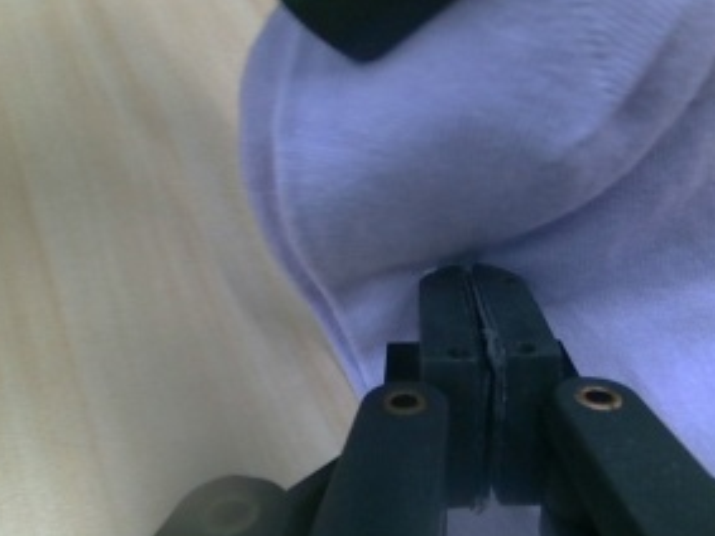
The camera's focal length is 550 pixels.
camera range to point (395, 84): 8.6 cm.
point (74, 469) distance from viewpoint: 11.3 cm.
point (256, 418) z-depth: 11.3 cm.
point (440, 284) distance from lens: 9.3 cm.
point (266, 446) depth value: 11.0 cm.
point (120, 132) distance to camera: 16.5 cm.
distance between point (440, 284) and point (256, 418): 4.9 cm.
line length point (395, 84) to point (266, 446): 7.2 cm.
